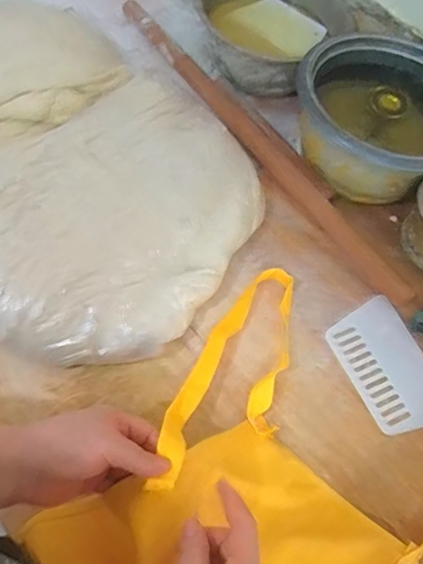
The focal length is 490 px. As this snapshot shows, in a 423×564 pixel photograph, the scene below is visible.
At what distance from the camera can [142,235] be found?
559mm

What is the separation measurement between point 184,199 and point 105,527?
0.361 m

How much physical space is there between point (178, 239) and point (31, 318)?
0.182 m

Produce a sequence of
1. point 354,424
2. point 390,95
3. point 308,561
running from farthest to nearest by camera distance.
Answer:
point 390,95 > point 354,424 > point 308,561

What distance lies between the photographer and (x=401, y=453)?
0.547 metres

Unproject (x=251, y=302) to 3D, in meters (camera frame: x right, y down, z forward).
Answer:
(0.049, 0.025, 0.604)

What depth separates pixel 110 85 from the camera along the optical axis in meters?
0.655

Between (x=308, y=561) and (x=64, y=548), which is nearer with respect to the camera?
(x=64, y=548)

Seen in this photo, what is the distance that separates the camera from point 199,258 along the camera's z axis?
0.575 metres

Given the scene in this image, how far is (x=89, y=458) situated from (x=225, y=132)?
456 mm

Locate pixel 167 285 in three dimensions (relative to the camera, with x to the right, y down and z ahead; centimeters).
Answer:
(-4.9, 0.5, 55.3)

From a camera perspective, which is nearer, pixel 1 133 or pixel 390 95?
pixel 1 133

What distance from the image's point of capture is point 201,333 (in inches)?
22.82

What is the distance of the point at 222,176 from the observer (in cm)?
61.4

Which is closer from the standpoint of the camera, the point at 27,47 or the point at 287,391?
the point at 287,391

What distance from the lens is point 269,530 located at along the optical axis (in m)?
0.470

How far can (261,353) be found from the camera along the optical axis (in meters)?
0.582

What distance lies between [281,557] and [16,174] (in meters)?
0.484

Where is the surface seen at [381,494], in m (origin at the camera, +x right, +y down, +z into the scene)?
(0.182, 0.228, 0.524)

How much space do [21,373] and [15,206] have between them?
0.594ft

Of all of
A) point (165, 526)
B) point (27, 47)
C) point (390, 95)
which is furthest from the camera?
point (390, 95)

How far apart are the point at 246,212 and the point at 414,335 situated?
260mm

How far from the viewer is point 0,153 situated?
578 millimetres
